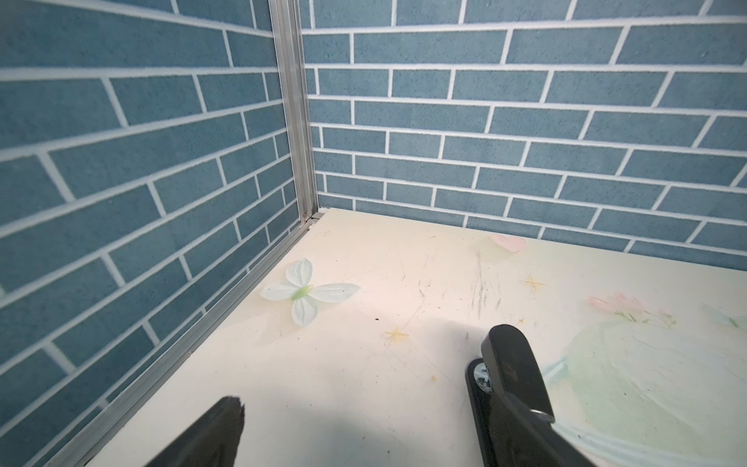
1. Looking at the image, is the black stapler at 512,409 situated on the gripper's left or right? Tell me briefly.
My answer: right.
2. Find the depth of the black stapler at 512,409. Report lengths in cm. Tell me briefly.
Maybe 7.9 centimeters.
